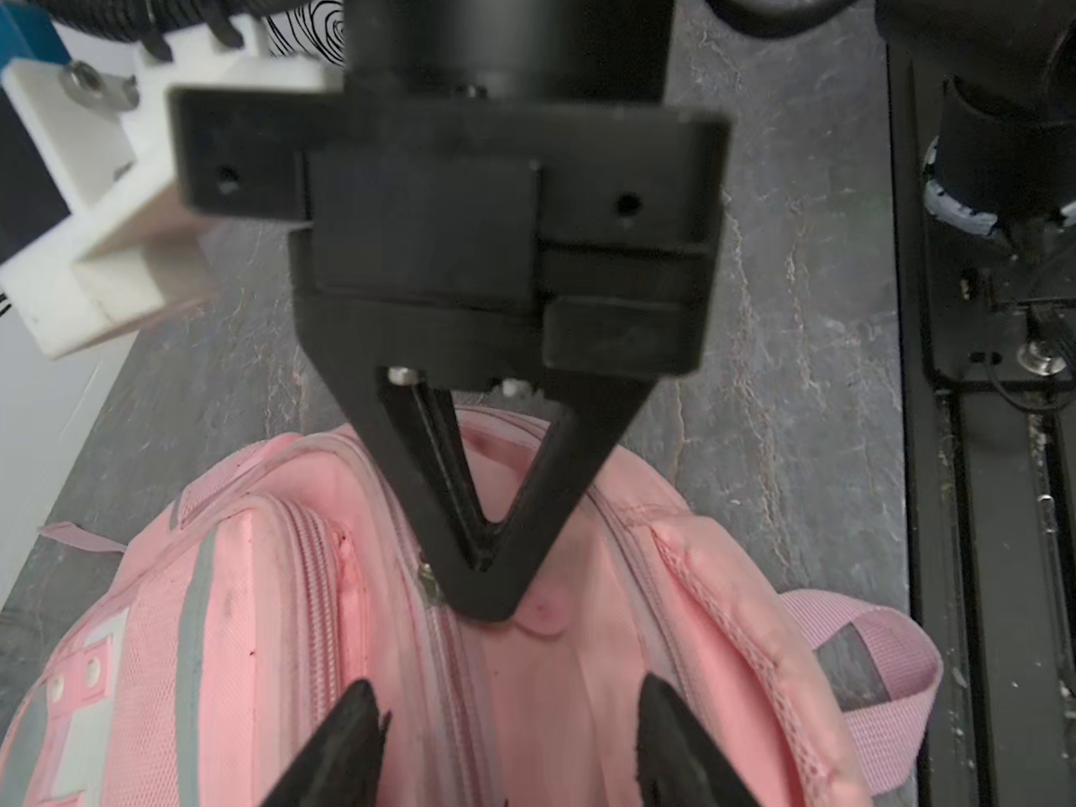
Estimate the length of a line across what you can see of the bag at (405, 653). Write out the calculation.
Physical size ≈ 32.0 cm
Endpoints: (54, 653), (936, 653)
Size in pixels = 936 − 54 = 882 px
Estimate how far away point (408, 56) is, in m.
0.077
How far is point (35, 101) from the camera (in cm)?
9.9
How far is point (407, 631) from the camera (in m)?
0.133
